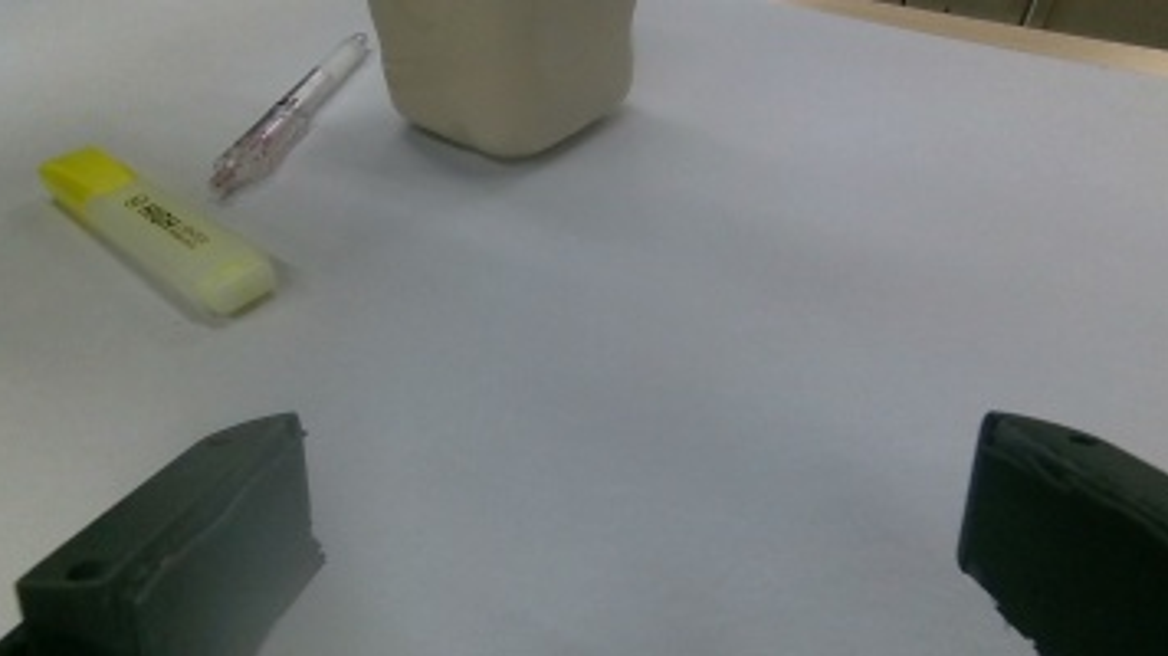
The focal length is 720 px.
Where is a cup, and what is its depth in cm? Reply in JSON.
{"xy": [506, 63], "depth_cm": 23.7}
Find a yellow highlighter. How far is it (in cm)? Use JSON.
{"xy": [155, 231], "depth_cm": 22.0}
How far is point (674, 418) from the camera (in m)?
0.18
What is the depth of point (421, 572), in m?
0.15
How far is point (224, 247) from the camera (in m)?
0.21
